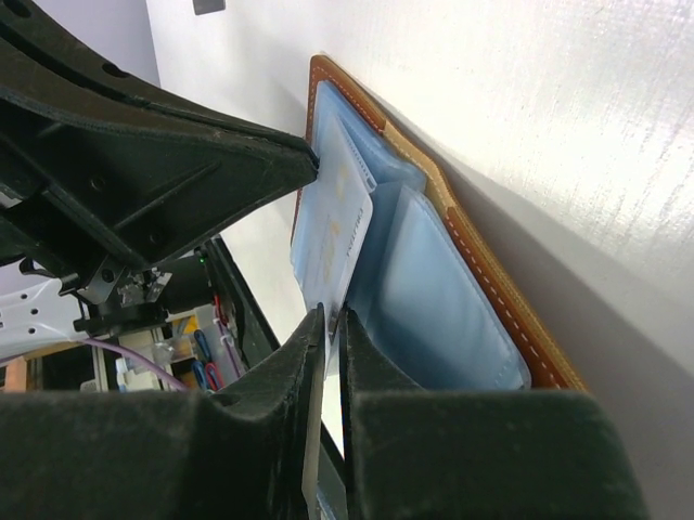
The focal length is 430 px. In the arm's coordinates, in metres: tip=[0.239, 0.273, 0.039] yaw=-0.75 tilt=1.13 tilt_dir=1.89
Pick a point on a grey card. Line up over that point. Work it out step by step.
Grey card: pixel (338, 230)
Going straight down, the gripper lands at: (332, 318)
Error right in the image ≈ -0.002 m
Error up in the image ≈ 0.031 m
Image right, in the arm's axes = (cos(yaw), sin(yaw)) = (cos(-0.75), sin(-0.75)) = (0.732, -0.682)
Image up, in the arm's axes = (-sin(yaw), cos(yaw)) = (0.682, 0.732)
Move = error right × image right + error up × image up = -0.002 × (0.732, -0.682) + 0.031 × (0.682, 0.732) = (0.020, 0.024) m
New position = tip + move = (0.239, 0.273) + (0.020, 0.024) = (0.259, 0.297) m
Distance to move = √(0.020² + 0.024²) = 0.031 m
Already lined up (within 0.02 m)? 0.031 ≥ 0.02, so no
